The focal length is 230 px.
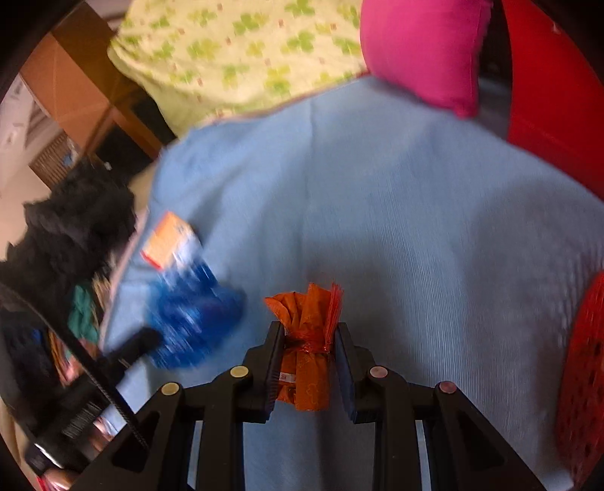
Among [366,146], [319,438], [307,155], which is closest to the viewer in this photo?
[319,438]

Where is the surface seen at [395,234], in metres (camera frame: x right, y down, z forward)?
(0.070, -0.025, 0.171)

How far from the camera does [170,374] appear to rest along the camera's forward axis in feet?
0.688

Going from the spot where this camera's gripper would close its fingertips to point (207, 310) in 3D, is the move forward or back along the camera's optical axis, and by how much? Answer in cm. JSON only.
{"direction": "forward", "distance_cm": 3.1}

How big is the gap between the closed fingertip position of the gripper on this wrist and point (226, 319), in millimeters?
80

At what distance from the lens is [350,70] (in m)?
0.491

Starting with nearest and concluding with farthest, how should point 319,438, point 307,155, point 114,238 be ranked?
point 319,438 → point 307,155 → point 114,238

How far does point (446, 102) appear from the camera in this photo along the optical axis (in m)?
0.210

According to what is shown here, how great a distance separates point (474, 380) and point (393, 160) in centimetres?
21.0

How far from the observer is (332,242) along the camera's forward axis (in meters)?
0.193

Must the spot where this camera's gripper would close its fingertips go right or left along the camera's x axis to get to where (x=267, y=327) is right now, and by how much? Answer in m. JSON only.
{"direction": "left", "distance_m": 0.033}

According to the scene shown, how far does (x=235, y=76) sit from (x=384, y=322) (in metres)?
0.831

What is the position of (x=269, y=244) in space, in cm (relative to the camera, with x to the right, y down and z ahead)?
(-3.7, -2.1, 22.9)

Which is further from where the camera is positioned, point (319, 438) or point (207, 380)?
point (207, 380)

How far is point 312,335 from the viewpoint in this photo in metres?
0.113

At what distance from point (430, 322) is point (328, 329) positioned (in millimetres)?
70

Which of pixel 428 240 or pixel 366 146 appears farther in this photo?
pixel 366 146

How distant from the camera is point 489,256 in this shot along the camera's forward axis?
12.9 centimetres

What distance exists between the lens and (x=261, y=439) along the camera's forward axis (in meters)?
0.134

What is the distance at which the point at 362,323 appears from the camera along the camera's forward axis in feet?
0.492

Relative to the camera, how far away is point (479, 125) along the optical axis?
18.7 centimetres

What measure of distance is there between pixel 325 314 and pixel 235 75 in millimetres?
821

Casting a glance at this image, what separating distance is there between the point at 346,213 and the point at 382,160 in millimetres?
80

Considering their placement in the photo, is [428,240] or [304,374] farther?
[428,240]

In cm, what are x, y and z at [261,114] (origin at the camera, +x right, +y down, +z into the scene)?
(-12.5, -42.8, 54.5)

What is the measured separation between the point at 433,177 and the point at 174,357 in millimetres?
270

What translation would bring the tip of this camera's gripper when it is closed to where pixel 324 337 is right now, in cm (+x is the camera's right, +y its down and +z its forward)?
(0.8, 0.0, -1.6)
